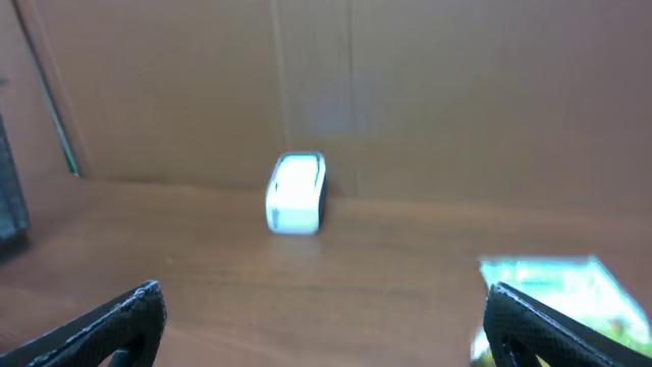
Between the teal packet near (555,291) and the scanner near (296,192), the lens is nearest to the teal packet.
